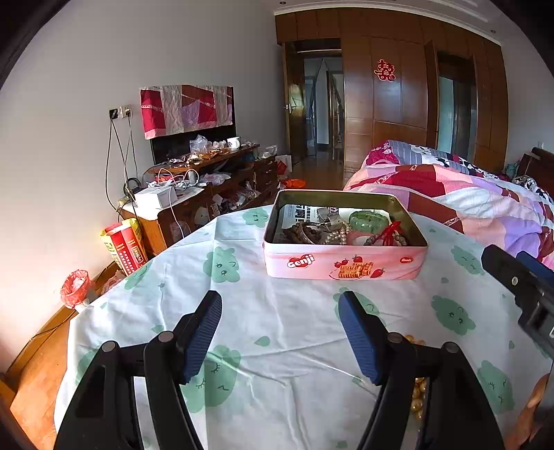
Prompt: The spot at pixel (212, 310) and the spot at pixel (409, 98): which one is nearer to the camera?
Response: In this photo, of the spot at pixel (212, 310) and the spot at pixel (409, 98), the one closer to the camera is the spot at pixel (212, 310).

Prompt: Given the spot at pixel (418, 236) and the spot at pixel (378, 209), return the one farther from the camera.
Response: In terms of distance to the camera, between the spot at pixel (418, 236) and the spot at pixel (378, 209) the larger belongs to the spot at pixel (378, 209).

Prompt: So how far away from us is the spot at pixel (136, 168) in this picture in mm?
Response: As far as I can tell, the spot at pixel (136, 168) is 1148mm from the camera.

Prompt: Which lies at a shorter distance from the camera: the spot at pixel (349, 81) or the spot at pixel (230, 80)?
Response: Of the spot at pixel (349, 81) and the spot at pixel (230, 80), the camera is closer to the spot at pixel (230, 80).

